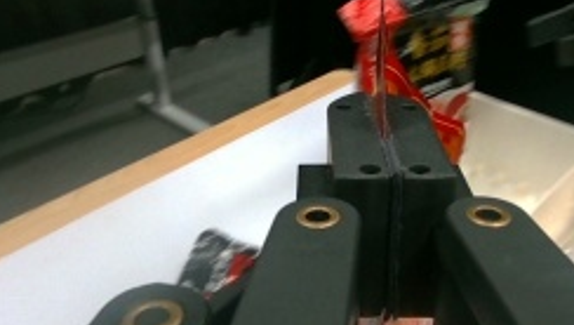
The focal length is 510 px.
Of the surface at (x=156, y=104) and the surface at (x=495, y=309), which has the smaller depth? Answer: surface at (x=495, y=309)
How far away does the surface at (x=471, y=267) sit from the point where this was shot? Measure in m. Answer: 0.07
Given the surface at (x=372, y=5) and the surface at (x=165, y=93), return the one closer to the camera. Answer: surface at (x=372, y=5)
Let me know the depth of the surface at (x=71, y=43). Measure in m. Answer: 1.79
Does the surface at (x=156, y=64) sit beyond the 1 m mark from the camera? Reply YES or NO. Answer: YES.
